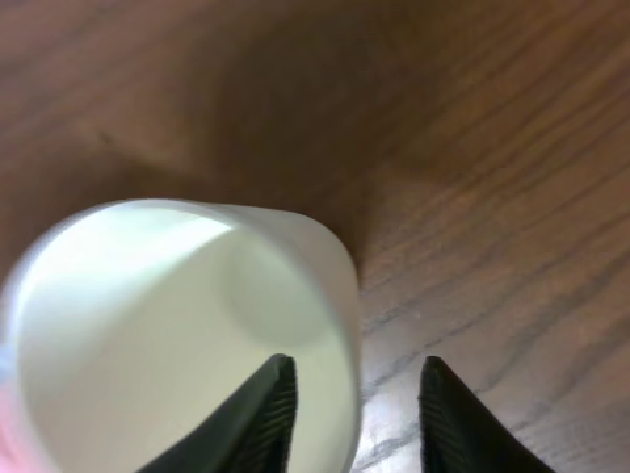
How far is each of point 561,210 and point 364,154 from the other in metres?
0.072

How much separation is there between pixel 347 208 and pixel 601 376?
112 mm

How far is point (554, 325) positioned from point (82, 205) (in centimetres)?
18.9

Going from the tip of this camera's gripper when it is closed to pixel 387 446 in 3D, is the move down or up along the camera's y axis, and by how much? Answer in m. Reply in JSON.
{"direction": "down", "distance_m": 0.049}

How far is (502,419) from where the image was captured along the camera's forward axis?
156 millimetres

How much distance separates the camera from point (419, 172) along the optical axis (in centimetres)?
14.9

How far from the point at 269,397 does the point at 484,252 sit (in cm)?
10.4

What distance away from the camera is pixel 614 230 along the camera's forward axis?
138 millimetres

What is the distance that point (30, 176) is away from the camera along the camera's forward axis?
18.3 cm

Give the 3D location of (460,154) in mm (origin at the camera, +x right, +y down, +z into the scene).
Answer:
(51, -29, 145)

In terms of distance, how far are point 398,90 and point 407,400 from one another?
116mm

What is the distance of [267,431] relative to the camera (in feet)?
0.226

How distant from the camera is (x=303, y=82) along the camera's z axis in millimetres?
153

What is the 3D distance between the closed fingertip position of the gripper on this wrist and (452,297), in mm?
73

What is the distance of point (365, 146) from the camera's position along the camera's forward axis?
0.152 metres

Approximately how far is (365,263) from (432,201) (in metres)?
0.033

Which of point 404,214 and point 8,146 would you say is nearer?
point 404,214

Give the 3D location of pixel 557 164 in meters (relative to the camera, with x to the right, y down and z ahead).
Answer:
(0.083, -0.025, 0.139)

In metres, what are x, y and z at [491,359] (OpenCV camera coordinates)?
(0.066, 0.046, 0.154)

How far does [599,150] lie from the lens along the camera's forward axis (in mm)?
135

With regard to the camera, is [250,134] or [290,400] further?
[250,134]

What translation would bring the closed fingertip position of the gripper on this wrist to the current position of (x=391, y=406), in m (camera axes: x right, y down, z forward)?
(0.022, 0.032, 0.070)

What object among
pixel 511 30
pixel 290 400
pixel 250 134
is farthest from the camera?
pixel 250 134

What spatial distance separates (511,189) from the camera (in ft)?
0.470

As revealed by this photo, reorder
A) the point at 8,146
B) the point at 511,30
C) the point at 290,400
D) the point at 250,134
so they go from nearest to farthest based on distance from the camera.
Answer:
1. the point at 290,400
2. the point at 511,30
3. the point at 250,134
4. the point at 8,146

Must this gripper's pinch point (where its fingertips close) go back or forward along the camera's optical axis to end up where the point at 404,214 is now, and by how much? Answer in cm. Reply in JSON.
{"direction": "forward", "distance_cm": 5.8}

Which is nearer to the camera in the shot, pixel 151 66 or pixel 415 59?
pixel 415 59
